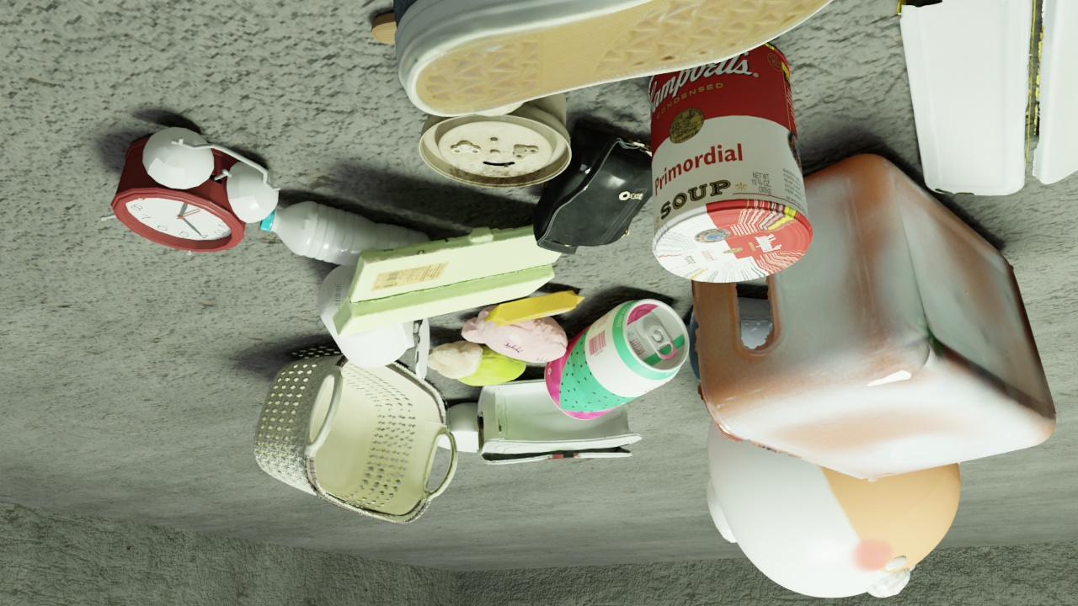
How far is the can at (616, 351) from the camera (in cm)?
79.8
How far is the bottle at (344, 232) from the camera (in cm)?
62.9
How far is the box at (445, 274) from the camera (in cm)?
63.2
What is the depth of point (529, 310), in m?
0.726
